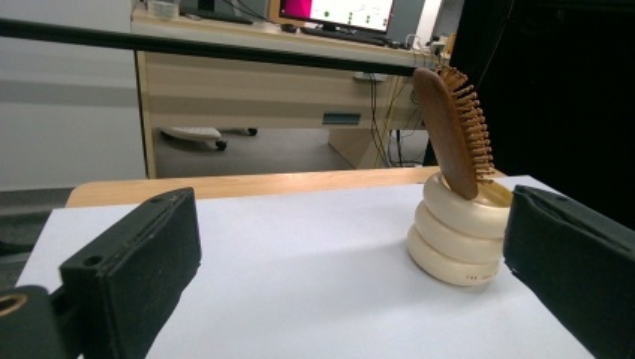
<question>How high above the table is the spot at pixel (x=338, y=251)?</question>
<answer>0.0 centimetres</answer>
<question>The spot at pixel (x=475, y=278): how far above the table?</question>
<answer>1.9 centimetres</answer>
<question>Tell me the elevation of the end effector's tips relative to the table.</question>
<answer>17.8 centimetres</answer>
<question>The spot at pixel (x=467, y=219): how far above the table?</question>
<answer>8.4 centimetres</answer>
